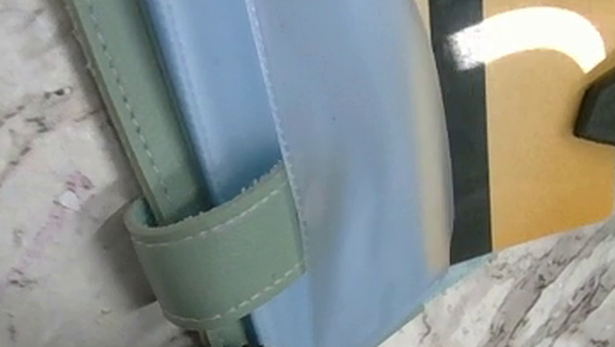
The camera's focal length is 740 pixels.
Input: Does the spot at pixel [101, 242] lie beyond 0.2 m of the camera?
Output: No
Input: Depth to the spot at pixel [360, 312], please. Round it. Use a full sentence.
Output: From where the picture was taken, the spot at pixel [360, 312] is about 0.16 m away.
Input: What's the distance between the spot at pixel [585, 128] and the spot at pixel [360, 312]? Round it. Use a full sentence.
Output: The spot at pixel [360, 312] lies at a distance from the spot at pixel [585, 128] of about 0.07 m.
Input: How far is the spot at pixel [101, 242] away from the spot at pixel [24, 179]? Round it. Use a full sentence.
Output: As the crow flies, the spot at pixel [101, 242] to the spot at pixel [24, 179] is 0.02 m.
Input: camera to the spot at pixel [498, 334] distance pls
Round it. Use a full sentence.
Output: From where the picture was taken, the spot at pixel [498, 334] is about 0.21 m away.
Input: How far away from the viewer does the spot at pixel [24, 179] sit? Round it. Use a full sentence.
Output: The z-distance from the camera to the spot at pixel [24, 179] is 0.12 m.
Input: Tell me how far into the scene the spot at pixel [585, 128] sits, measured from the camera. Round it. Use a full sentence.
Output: The distance from the camera to the spot at pixel [585, 128] is 0.18 m.
